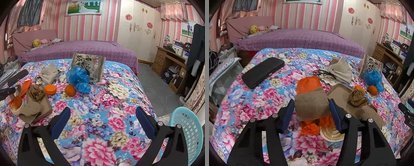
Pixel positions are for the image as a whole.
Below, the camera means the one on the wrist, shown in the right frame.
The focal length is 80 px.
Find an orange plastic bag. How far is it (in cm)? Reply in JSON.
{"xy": [308, 83], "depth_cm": 19.5}
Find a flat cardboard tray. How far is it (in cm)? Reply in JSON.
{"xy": [338, 92], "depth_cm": 20.2}
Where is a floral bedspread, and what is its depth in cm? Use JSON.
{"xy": [260, 97], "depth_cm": 15.7}
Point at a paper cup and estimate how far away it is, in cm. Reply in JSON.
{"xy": [330, 134], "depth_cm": 10.8}
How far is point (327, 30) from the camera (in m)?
2.34
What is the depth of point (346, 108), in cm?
16.4
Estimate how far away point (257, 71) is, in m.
0.20
